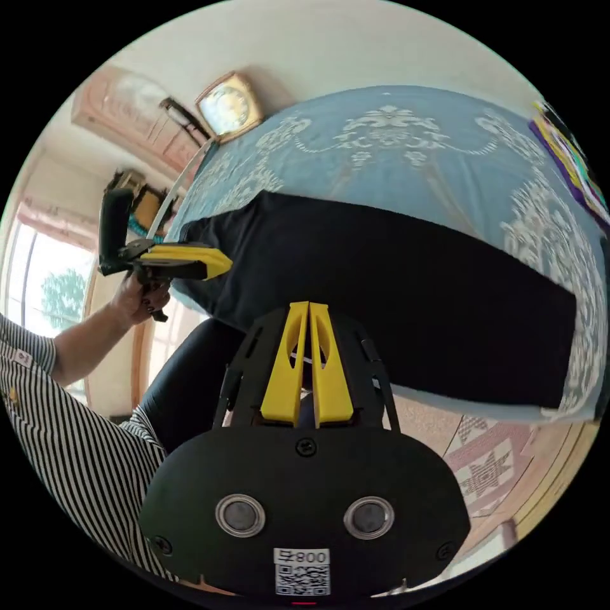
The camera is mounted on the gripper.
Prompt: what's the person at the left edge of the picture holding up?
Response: a black gripper with yellow jaws

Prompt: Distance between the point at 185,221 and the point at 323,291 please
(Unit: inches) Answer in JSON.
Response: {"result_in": 22.3}

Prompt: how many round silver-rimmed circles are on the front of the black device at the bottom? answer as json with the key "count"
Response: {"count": 2}

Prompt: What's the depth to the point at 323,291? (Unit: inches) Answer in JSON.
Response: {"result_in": 7.6}

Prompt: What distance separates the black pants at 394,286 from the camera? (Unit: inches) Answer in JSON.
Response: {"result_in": 6.3}

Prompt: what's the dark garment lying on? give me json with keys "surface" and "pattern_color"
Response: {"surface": "light blue patterned cloth", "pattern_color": "white"}

